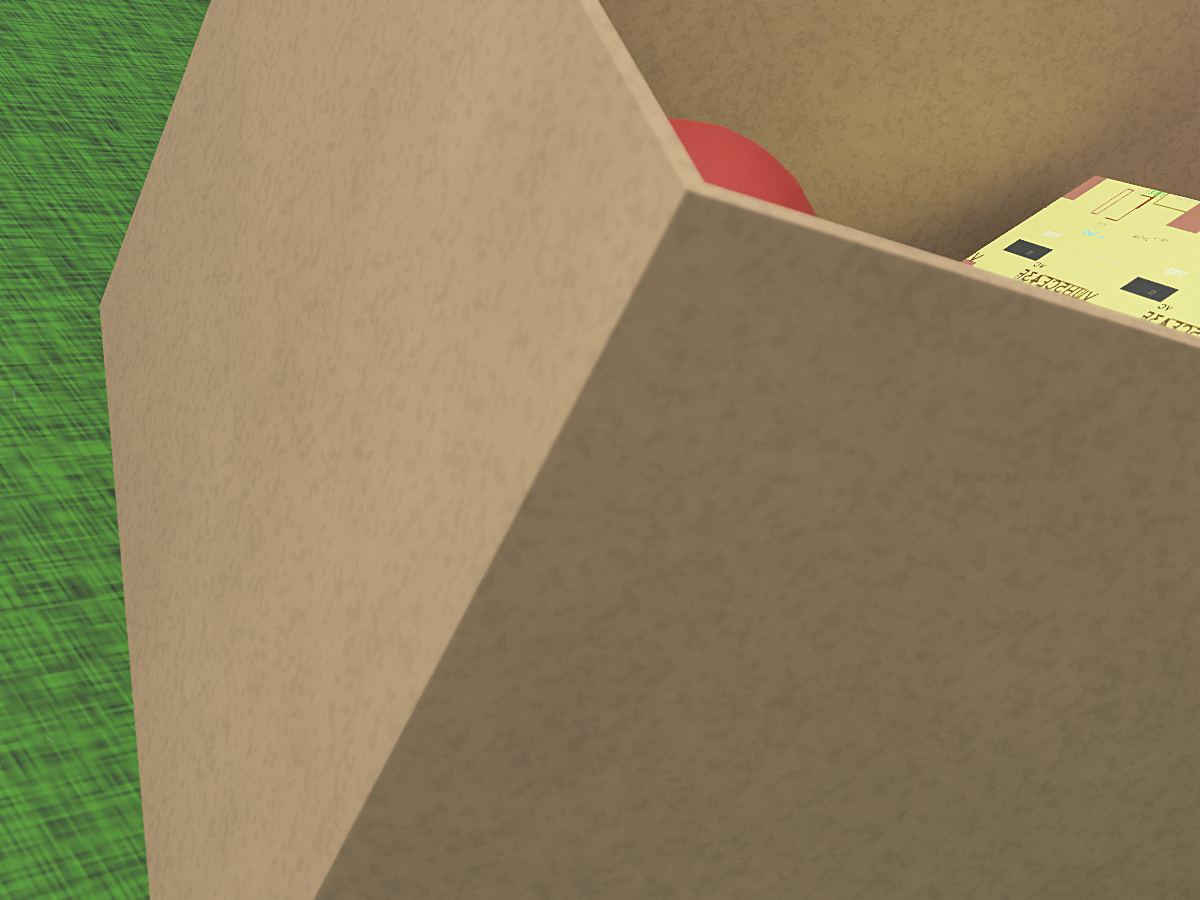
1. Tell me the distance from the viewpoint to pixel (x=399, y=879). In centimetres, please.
32.7
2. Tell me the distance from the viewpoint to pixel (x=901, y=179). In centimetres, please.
63.1
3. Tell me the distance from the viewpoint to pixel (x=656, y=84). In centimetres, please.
58.6
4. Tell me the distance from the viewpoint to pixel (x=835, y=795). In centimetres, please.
34.3
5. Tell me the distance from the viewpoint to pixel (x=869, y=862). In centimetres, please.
35.7
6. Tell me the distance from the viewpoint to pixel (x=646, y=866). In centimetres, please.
34.2
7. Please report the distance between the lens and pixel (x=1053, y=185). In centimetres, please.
64.8
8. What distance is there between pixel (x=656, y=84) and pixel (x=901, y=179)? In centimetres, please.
9.6
